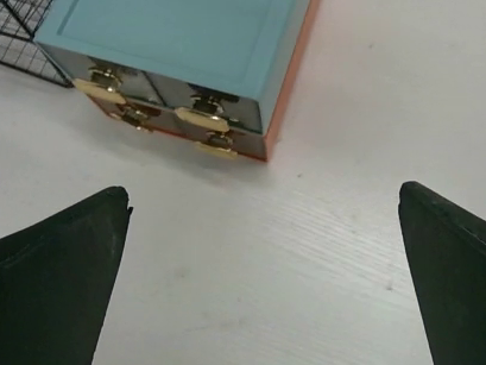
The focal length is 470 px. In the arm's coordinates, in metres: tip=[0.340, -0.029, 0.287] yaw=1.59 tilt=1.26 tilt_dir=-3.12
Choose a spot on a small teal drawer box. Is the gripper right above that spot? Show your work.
Small teal drawer box: pixel (177, 23)
Spot straight below the gripper: (282, 276)
Error right in the picture ≈ -0.067 m
Error up in the picture ≈ 0.153 m
Picture right, in the arm's axes = (cos(yaw), sin(yaw)) = (cos(1.59), sin(1.59)) = (-0.019, 1.000)
Picture up, in the arm's axes = (-sin(yaw), cos(yaw)) = (-1.000, -0.019)
Move = error right × picture right + error up × picture up = -0.067 × (-0.019, 1.000) + 0.153 × (-1.000, -0.019) = (-0.152, -0.070) m
New position = tip + move = (0.340, -0.029) + (-0.152, -0.070) = (0.188, -0.099) m
Distance to move = √((-0.152)² + (-0.070)²) = 0.167 m
Lined up (within 0.02 m)? 0.167 ≥ 0.02, so no
